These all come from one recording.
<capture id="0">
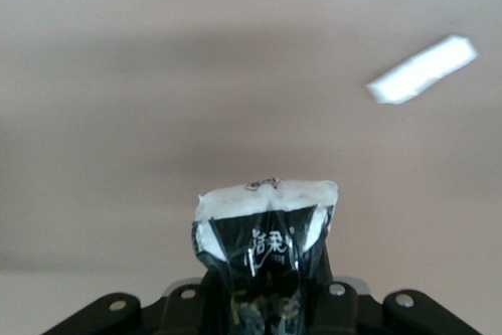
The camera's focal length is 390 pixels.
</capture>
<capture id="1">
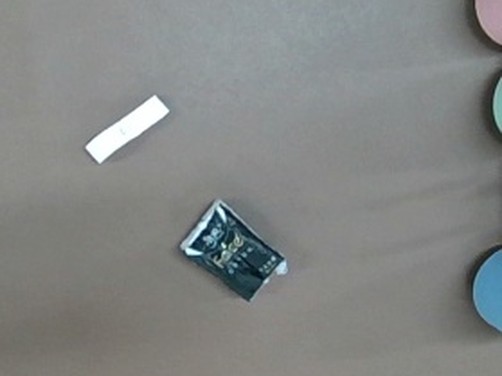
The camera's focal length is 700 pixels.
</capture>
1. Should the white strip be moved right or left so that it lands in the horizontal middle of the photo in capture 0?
left
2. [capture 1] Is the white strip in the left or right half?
left
